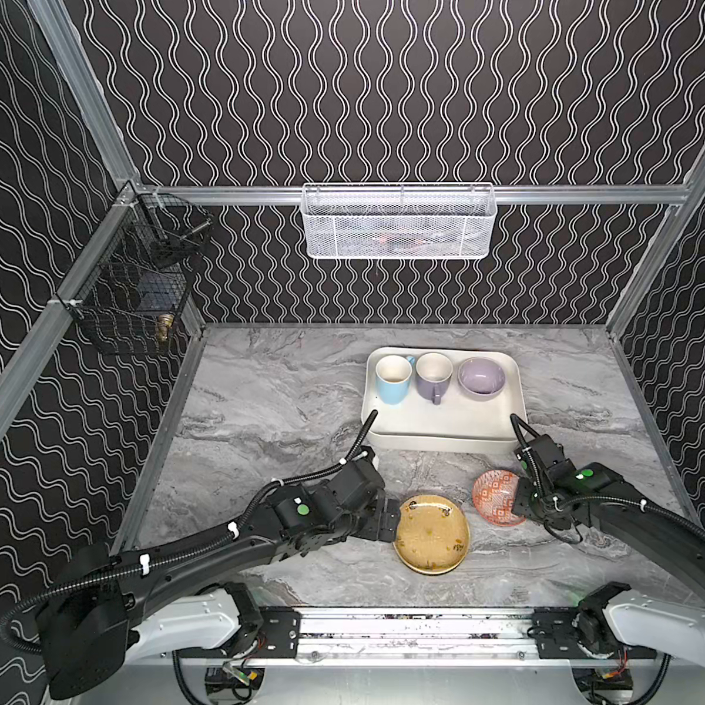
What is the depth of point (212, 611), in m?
0.603
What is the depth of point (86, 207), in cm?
82.2
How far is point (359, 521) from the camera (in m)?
0.686
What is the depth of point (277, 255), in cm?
109.6
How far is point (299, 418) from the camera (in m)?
1.042
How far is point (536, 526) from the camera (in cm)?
88.1
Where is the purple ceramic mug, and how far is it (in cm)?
(434, 369), 108.4 cm
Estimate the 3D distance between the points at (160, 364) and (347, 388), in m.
0.464
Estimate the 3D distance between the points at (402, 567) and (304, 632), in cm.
20.5
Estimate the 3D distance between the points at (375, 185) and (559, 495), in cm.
73.0
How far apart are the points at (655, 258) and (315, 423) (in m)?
0.908
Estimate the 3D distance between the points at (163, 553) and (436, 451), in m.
0.625
